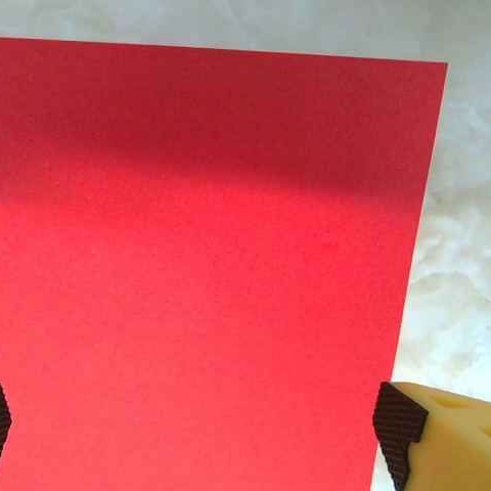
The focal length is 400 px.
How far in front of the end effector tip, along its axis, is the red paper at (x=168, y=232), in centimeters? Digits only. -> 7
